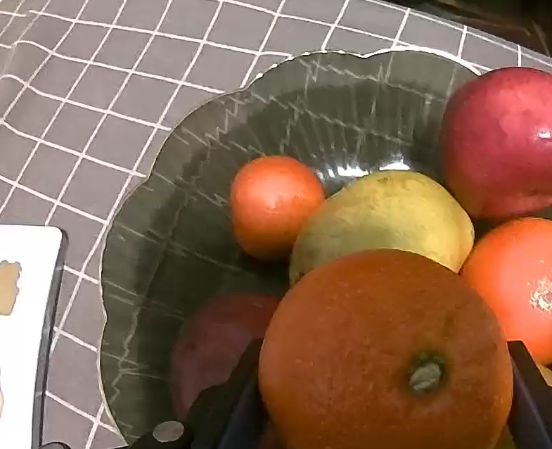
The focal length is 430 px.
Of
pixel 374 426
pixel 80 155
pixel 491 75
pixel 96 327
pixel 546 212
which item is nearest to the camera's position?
pixel 374 426

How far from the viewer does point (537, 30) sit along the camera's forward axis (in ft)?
1.870

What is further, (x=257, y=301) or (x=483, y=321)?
(x=257, y=301)

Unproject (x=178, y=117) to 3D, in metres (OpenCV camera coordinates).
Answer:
(-0.060, -0.063, 0.249)

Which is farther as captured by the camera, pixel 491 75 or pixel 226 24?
pixel 226 24

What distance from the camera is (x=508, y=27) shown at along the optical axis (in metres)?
0.579

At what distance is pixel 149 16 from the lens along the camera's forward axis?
0.892 ft

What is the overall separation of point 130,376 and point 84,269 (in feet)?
0.280

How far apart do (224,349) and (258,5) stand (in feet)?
0.725

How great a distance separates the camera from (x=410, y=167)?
0.720 ft

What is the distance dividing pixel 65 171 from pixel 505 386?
25.1 cm

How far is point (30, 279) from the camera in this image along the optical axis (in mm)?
203

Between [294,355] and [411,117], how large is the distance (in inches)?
6.83

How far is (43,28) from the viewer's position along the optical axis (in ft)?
0.916

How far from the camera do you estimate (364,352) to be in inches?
3.08

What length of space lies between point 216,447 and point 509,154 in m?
0.138

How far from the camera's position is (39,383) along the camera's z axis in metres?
0.181

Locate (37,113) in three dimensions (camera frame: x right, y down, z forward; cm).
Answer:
(-16.7, -7.3, 25.6)

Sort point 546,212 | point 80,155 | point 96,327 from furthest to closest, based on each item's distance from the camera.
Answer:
1. point 80,155
2. point 96,327
3. point 546,212

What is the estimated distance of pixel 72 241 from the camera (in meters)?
0.224

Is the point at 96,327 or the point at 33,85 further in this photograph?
the point at 33,85

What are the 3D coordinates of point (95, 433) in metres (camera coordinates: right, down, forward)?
(-0.092, 0.095, 0.176)

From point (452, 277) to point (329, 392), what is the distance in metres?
0.038
